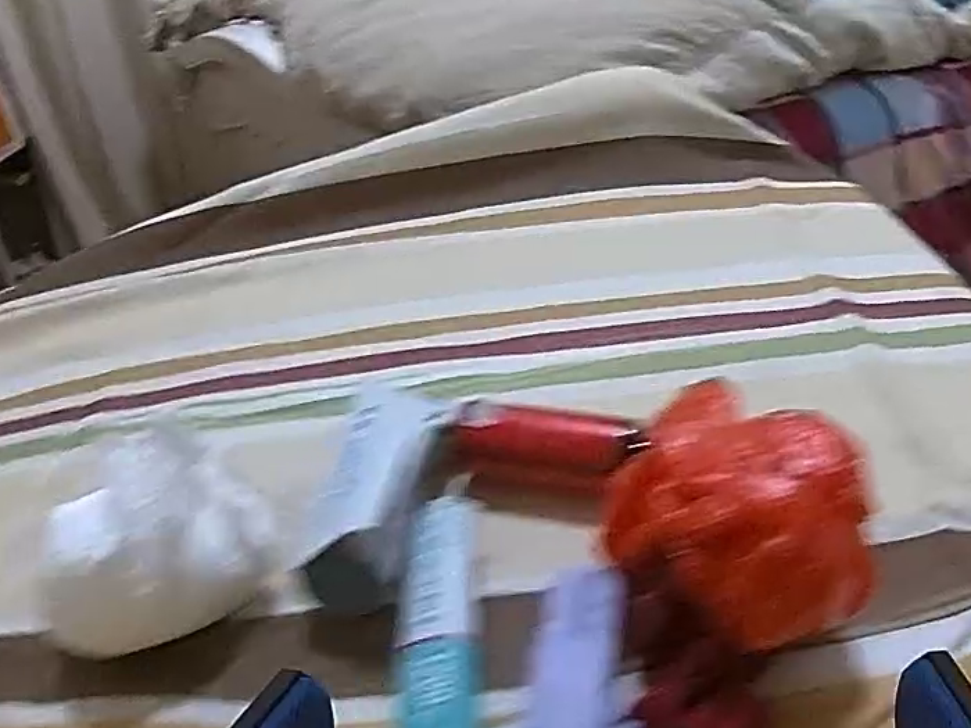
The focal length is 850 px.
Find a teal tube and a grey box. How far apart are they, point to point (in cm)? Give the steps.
Teal tube: at (437, 673), depth ≈ 19.4 cm
Grey box: at (372, 497), depth ≈ 21.3 cm
Offset across the image ≈ 4.5 cm
Depth offset = 21.3 − 19.4 = 1.9 cm
Straight-line distance = √(offset across the image² + depth offset²) = √(4.5² + 1.9²) = 4.9 cm
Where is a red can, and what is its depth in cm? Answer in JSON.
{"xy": [538, 448], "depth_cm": 24.3}
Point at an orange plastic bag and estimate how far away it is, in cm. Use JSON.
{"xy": [746, 517], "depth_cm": 17.0}
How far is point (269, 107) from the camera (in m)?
0.842
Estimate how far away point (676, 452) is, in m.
0.195
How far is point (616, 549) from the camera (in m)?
0.201
